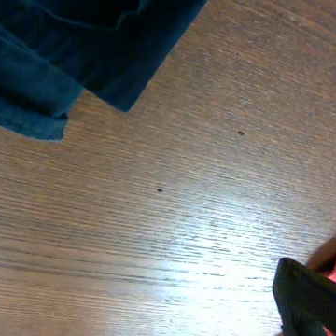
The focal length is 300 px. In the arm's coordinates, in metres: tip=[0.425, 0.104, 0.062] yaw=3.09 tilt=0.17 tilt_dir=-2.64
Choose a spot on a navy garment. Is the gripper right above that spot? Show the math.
Navy garment: at (17, 47)
Spot straight below the gripper: (109, 184)
Error right in the picture ≈ -0.031 m
Error up in the picture ≈ 0.066 m
Picture right, in the arm's axes = (cos(yaw), sin(yaw)) = (cos(3.09), sin(3.09)) = (-0.999, 0.052)
Picture up, in the arm's axes = (-sin(yaw), cos(yaw)) = (-0.052, -0.999)
Move = error right × picture right + error up × picture up = -0.031 × (-0.999, 0.052) + 0.066 × (-0.052, -0.999) = (0.028, -0.068) m
Goal = tip + move = (0.425, 0.104) + (0.028, -0.068) = (0.453, 0.036) m
Length of the move = √(0.028² + (-0.068)²) = 0.074 m
Lined up (within 0.02 m)? 0.074 ≥ 0.02, so no
